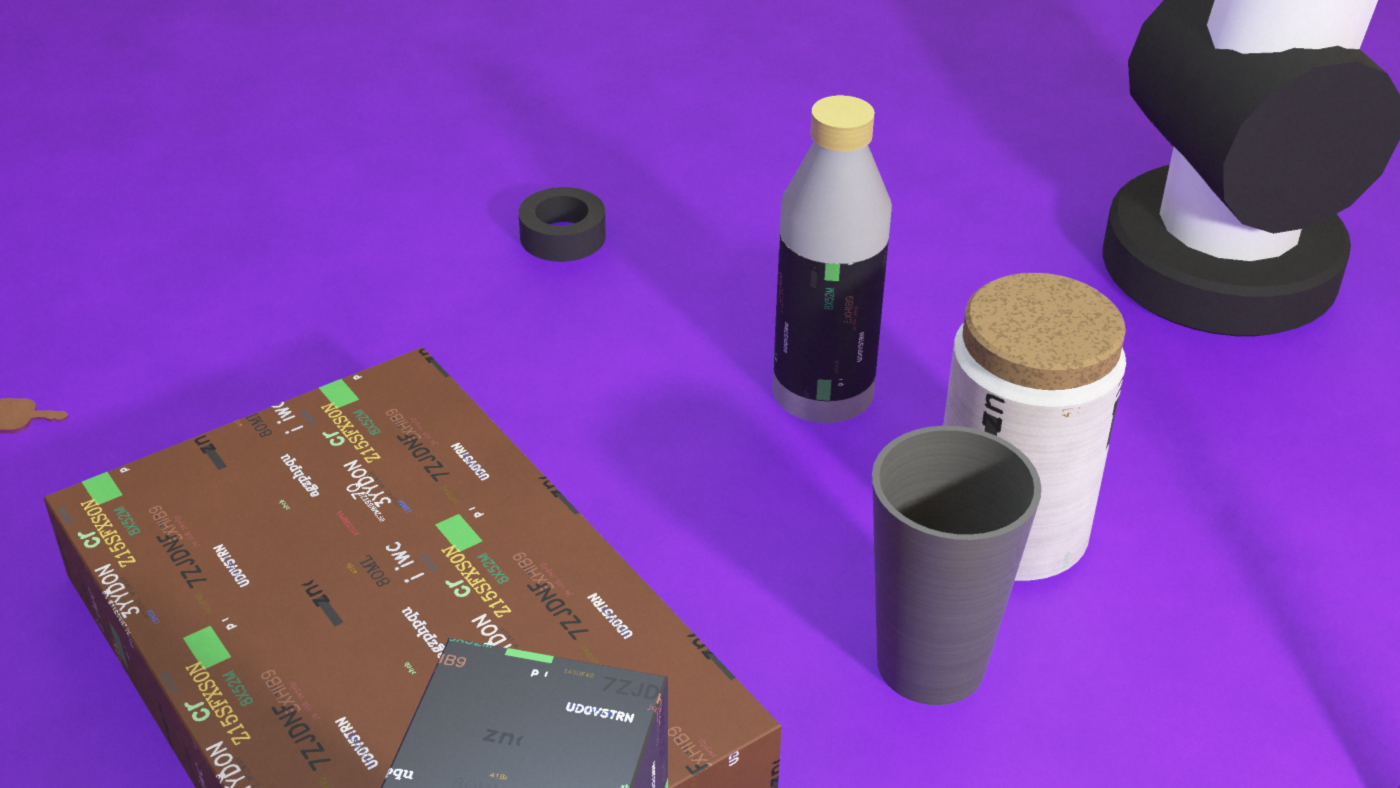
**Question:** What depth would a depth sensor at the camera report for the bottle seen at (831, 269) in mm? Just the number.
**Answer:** 874

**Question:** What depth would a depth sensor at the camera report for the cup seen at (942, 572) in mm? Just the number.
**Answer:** 725

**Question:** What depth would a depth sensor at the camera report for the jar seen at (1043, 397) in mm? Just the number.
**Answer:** 773

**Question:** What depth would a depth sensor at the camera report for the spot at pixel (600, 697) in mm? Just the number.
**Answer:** 519

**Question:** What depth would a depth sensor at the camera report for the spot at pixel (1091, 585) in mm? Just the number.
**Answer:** 848

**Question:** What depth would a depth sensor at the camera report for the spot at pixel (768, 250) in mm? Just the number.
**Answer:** 1060

